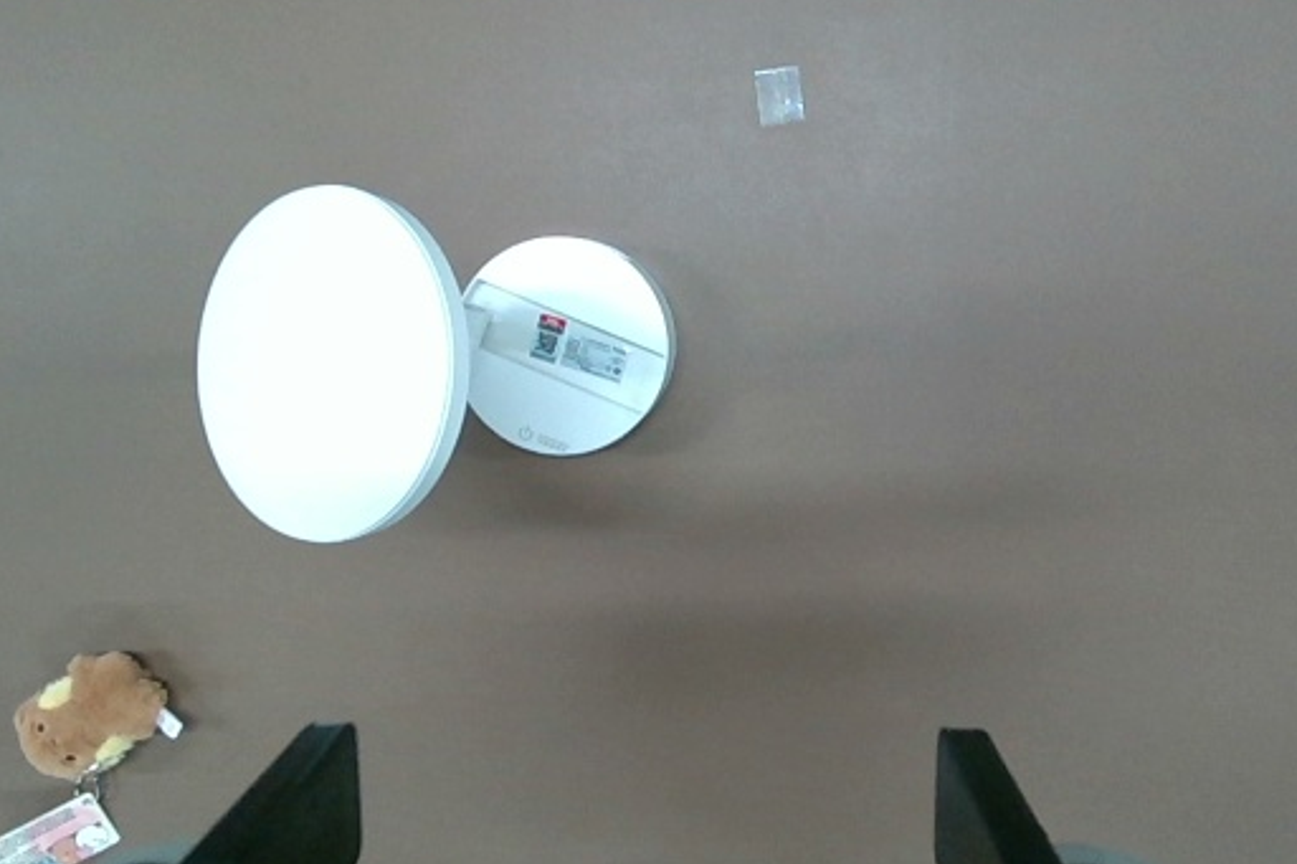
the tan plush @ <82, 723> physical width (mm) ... 55
